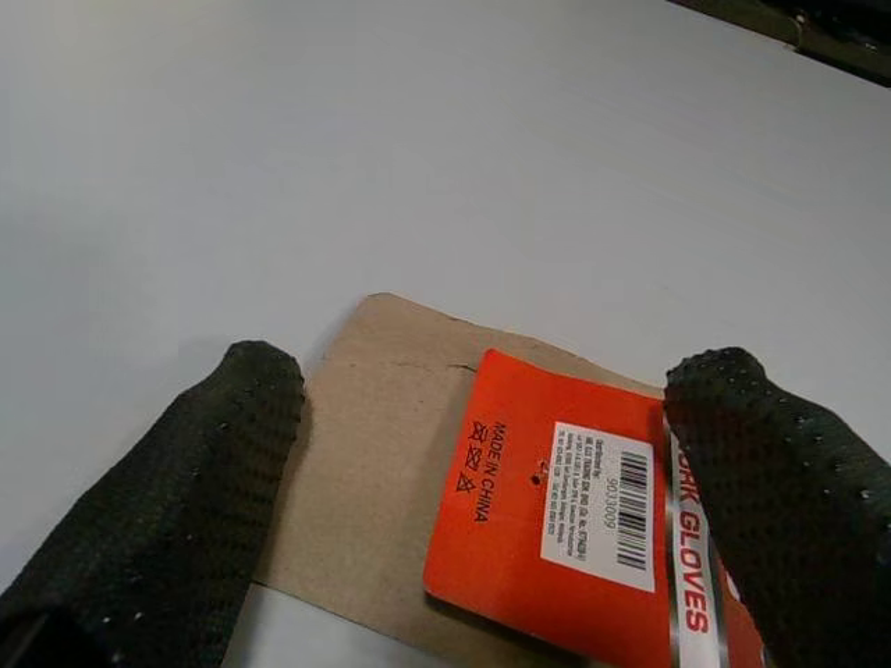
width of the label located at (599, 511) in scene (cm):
2
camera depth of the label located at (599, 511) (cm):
10
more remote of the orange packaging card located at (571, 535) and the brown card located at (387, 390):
brown card
